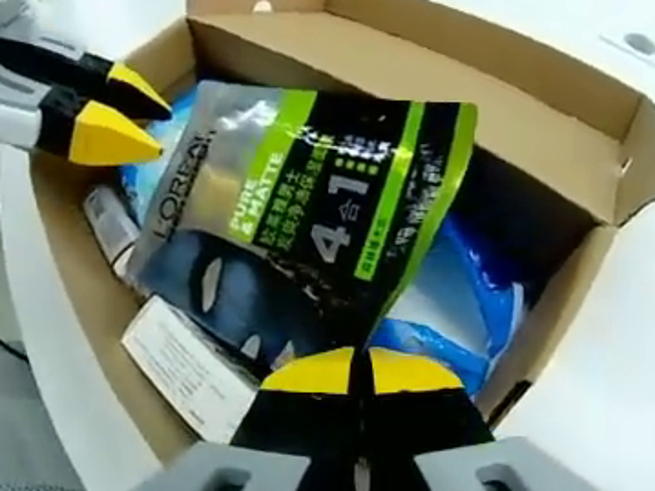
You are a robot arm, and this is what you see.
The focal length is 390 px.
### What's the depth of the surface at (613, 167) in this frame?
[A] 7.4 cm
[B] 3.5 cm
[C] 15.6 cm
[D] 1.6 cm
[C] 15.6 cm

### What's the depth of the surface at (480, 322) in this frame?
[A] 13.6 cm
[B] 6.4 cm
[A] 13.6 cm

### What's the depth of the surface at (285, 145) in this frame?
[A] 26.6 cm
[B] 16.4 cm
[B] 16.4 cm

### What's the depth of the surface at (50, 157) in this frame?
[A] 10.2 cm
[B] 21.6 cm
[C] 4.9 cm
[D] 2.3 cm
[B] 21.6 cm

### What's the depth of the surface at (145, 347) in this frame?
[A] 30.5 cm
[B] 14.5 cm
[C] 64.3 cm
[B] 14.5 cm

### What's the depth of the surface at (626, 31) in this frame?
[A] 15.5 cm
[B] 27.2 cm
[B] 27.2 cm

